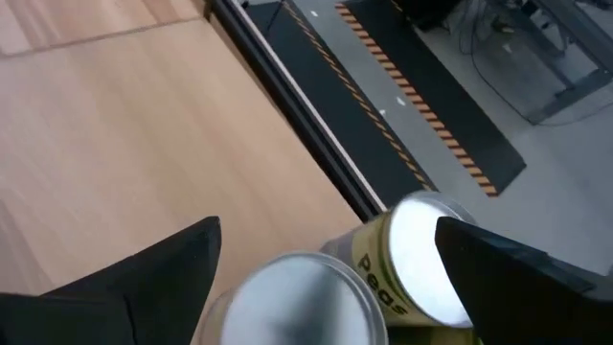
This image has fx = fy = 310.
Camera-to-spot at 488,26 range (feet)? No need to be exact.
=> about 8 feet
Camera-to-spot at 601,137 range (feet)? No need to be exact.
=> about 7 feet
Camera-to-spot at 413,117 range (feet)? No need to be exact.
=> about 5 feet
Camera-to-spot at 287,145 range (feet)? No need to be exact.
=> about 1 foot
